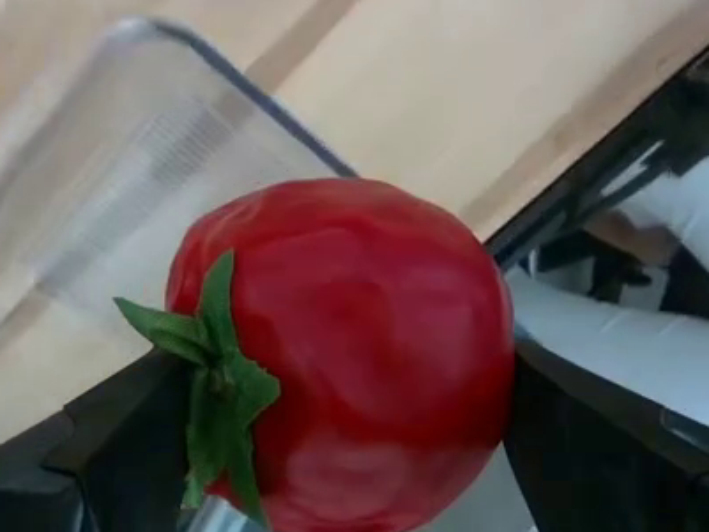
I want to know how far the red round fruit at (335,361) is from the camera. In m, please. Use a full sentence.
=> From the lens, the red round fruit at (335,361) is about 0.085 m away.
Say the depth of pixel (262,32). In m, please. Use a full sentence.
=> The range from the camera to pixel (262,32) is 0.250 m.
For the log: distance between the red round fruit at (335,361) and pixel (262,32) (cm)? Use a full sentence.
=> The red round fruit at (335,361) and pixel (262,32) are 20.7 cm apart.
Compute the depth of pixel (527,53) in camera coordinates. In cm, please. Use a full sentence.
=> In this image, the depth of pixel (527,53) is roughly 27.9 cm.
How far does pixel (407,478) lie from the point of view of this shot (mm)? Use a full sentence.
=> Pixel (407,478) has a depth from the camera of 89 mm.
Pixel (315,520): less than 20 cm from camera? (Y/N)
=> Y
